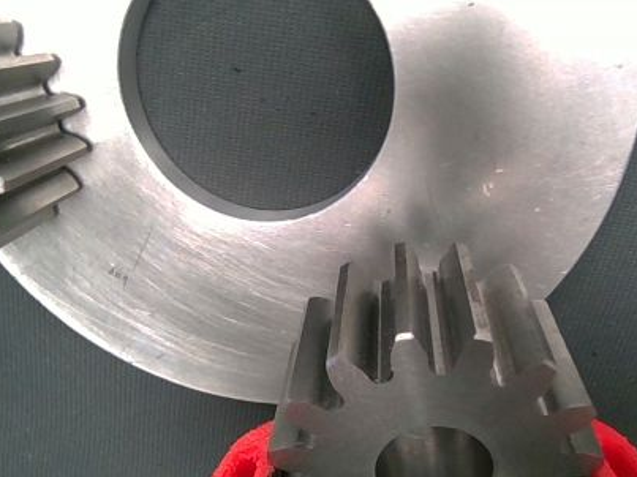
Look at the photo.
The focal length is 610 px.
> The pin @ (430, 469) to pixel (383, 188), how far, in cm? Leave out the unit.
5.4
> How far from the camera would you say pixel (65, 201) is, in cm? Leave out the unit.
12.6
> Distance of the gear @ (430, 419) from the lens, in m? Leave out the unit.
0.072
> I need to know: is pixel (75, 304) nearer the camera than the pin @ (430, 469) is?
no
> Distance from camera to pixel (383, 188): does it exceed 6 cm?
yes
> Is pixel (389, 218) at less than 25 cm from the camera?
yes
